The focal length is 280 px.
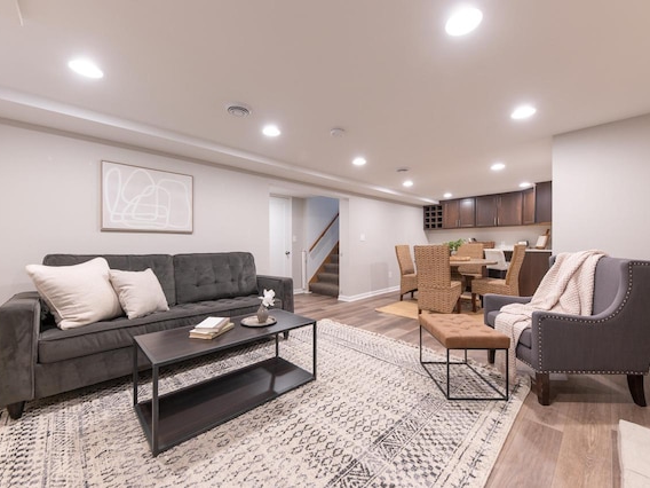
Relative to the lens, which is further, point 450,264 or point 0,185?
point 450,264

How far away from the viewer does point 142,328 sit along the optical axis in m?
2.13

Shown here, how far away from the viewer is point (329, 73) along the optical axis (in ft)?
6.11

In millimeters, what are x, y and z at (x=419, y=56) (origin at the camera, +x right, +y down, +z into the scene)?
(572, -1136, 1693)

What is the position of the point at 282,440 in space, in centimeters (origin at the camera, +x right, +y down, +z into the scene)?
(-24, 107, 151)

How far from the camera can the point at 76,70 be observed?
1.81 m

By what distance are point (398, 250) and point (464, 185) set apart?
5.68 ft

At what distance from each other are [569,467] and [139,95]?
11.5 feet

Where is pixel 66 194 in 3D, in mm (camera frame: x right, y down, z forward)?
(-2397, -461, 2543)

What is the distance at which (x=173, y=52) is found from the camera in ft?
5.41

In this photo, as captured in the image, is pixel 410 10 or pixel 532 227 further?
pixel 532 227

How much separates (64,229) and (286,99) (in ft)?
7.75

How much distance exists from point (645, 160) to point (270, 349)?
3796 mm

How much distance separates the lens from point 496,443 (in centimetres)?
149

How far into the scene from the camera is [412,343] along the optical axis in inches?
118

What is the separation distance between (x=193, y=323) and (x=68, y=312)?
0.85 m

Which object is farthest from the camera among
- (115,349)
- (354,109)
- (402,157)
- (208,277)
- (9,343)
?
(402,157)

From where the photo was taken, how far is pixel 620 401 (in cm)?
191

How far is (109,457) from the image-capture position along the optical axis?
4.52 feet

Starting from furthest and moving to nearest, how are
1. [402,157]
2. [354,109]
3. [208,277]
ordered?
[402,157] > [208,277] > [354,109]

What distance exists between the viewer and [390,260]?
6.31 metres

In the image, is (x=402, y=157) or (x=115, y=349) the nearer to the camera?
(x=115, y=349)

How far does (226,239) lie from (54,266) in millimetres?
1682
